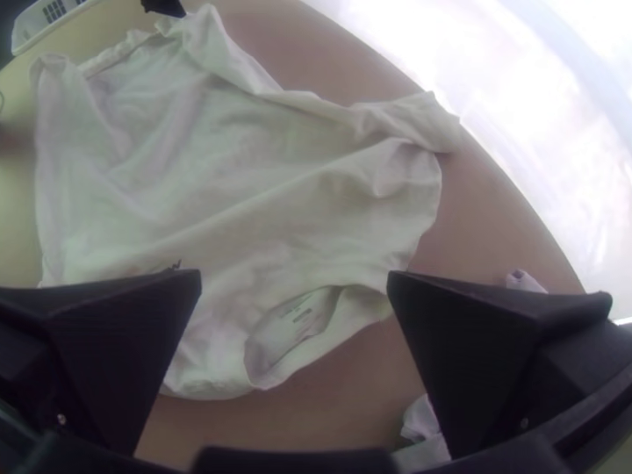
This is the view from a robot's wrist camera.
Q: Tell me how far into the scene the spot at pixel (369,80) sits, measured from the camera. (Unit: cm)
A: 40.9 cm
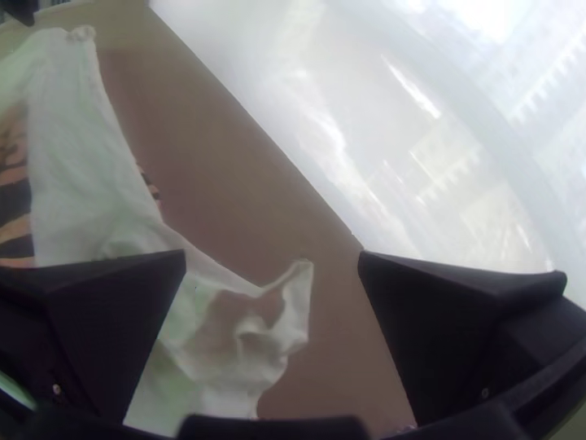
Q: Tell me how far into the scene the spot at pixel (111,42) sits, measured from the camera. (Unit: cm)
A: 34.4 cm
